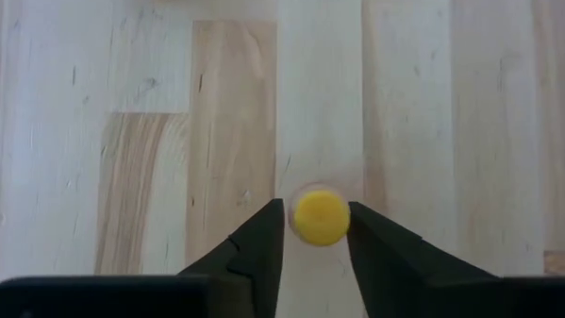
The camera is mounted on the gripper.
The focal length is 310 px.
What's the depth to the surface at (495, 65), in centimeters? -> 15.5 cm
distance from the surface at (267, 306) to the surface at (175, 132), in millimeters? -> 105 mm
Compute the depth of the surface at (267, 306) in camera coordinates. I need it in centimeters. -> 7.5 cm
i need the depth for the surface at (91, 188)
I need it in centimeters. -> 15.0 cm
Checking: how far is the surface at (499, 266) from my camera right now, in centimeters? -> 14.8 cm
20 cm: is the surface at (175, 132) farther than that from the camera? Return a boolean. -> False
